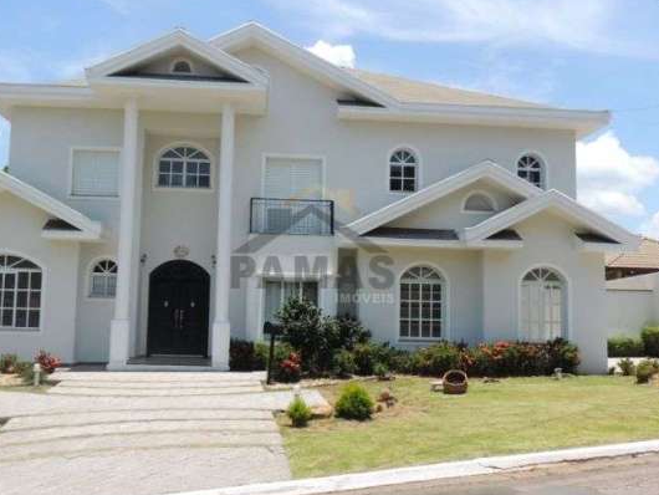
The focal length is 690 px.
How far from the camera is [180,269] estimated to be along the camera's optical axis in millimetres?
17894

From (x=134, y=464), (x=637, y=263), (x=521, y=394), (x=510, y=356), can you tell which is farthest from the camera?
(x=637, y=263)

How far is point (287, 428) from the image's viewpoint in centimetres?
1021

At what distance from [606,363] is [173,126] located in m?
12.5

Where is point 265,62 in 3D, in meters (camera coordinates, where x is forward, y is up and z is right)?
(18.43, 4.96, -1.72)

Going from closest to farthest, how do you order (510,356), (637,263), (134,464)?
1. (134,464)
2. (510,356)
3. (637,263)

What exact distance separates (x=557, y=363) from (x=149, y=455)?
1111 centimetres

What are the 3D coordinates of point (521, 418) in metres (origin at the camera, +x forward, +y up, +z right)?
(10.61, -2.62, 2.94)

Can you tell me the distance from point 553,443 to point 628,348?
16205mm

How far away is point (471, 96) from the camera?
69.2 ft

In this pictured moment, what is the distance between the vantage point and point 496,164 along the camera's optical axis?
59.0ft

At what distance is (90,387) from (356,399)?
18.7ft

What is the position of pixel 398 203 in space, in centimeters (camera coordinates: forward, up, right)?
(1699, 109, 170)

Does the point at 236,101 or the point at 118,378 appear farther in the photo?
the point at 236,101

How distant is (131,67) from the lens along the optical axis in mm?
16089

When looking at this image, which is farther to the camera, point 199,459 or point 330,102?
point 330,102

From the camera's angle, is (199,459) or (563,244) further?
(563,244)

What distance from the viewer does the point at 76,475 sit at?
7825 mm

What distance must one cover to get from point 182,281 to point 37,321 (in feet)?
11.9

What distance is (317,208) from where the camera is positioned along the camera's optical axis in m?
18.0

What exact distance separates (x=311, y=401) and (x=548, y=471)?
4.98 metres

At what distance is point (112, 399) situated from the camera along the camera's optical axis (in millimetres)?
12189

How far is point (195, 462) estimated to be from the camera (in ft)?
27.6
